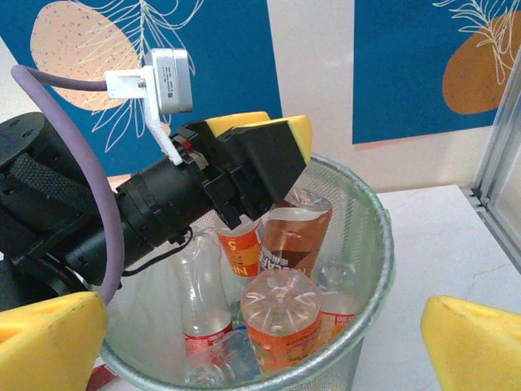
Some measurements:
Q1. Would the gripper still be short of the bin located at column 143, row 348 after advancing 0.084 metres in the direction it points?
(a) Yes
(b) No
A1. a

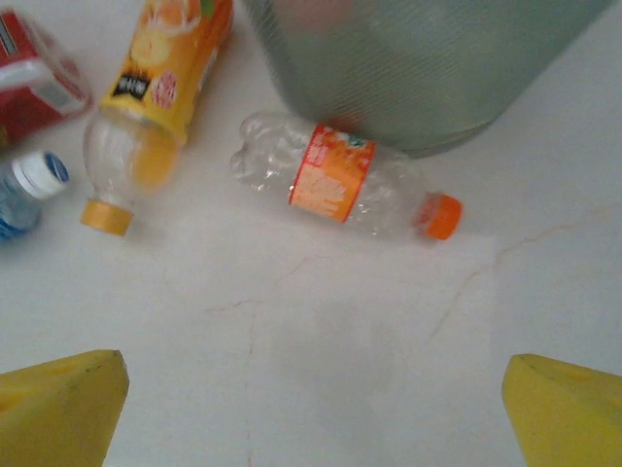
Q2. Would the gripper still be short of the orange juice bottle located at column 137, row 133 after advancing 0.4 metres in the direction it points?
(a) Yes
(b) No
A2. b

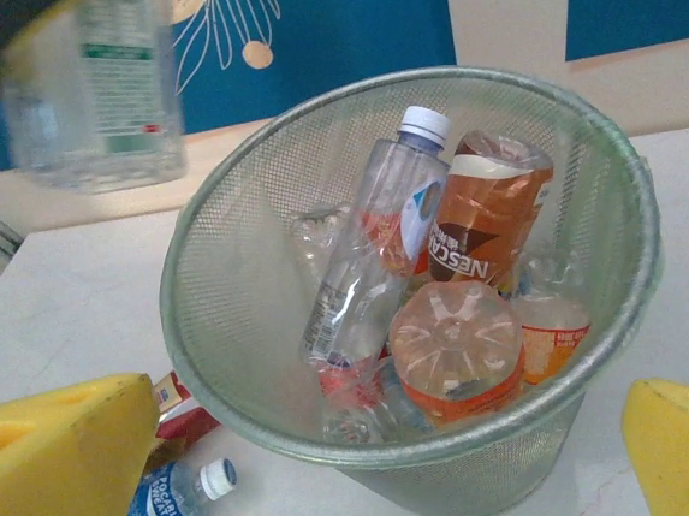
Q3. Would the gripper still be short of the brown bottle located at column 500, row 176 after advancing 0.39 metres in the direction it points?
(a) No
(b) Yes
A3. a

